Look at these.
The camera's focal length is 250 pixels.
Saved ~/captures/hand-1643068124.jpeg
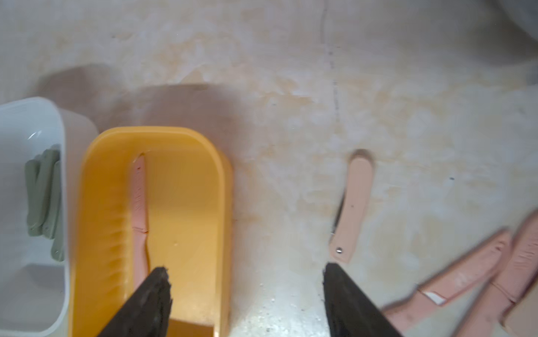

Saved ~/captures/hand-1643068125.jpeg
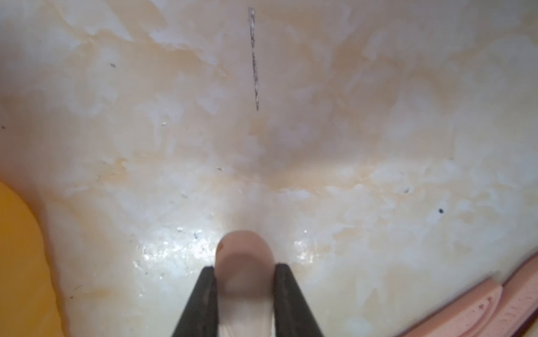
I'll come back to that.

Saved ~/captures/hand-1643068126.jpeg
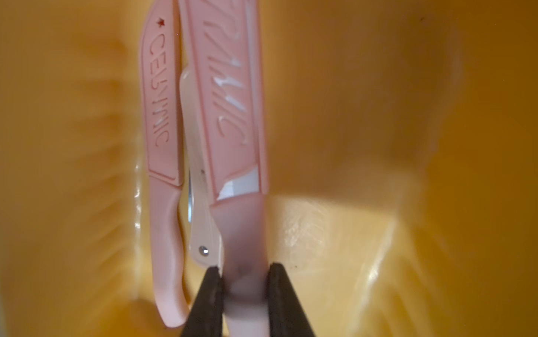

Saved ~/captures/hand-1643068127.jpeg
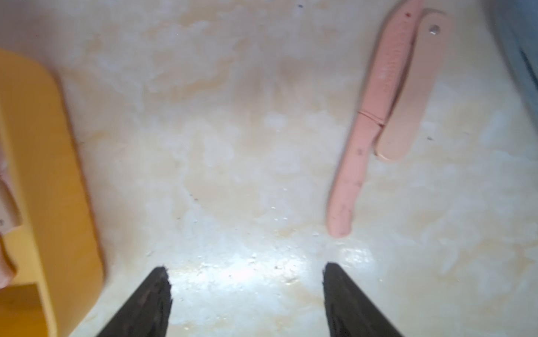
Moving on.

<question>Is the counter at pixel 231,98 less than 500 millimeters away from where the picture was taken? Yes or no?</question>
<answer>Yes.</answer>
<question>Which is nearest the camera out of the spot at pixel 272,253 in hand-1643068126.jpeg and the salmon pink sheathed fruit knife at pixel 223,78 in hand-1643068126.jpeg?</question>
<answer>The salmon pink sheathed fruit knife at pixel 223,78 in hand-1643068126.jpeg.</answer>
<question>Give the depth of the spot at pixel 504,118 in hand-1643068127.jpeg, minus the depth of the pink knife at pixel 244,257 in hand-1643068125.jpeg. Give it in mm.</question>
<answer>102 millimeters.</answer>
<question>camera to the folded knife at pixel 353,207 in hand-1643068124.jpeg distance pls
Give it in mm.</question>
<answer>About 269 millimeters.</answer>
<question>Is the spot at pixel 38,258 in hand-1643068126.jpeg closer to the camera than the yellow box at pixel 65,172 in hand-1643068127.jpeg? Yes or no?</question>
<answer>Yes.</answer>
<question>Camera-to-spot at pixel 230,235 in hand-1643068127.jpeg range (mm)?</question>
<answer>About 216 millimeters.</answer>
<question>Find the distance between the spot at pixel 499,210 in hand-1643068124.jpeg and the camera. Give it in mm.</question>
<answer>About 250 millimeters.</answer>
